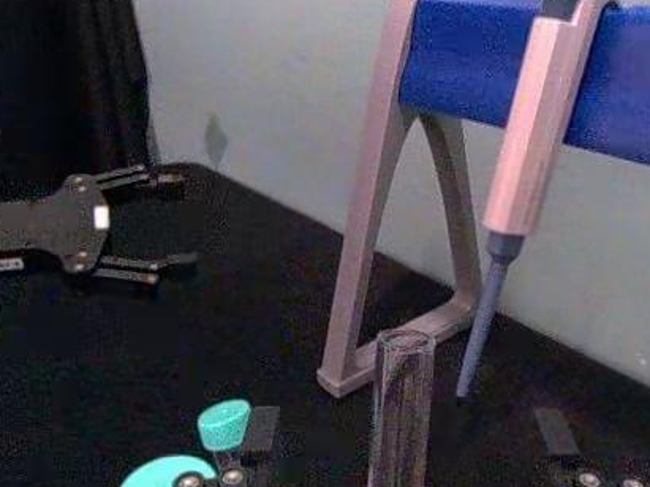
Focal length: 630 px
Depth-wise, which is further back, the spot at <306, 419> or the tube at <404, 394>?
the spot at <306, 419>
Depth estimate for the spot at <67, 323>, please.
55.7 centimeters
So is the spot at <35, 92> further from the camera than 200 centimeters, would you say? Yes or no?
no
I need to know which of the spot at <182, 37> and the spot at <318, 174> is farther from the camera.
the spot at <182, 37>
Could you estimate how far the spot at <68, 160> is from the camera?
103.0 centimeters
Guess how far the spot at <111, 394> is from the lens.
46.5 centimeters
